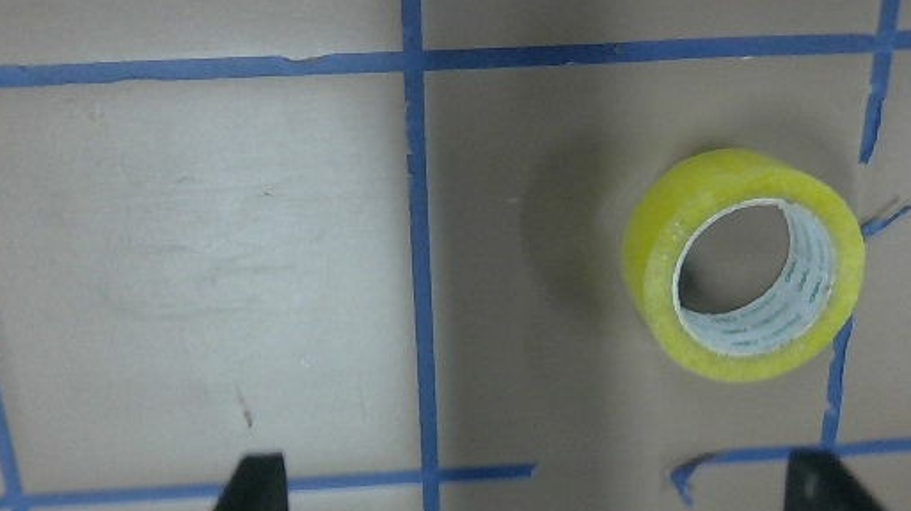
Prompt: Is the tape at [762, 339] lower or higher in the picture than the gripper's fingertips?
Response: higher

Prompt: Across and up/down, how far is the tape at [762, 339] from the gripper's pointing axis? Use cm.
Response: right: 13.2, down: 5.6

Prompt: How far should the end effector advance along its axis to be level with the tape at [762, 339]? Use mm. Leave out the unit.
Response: 270

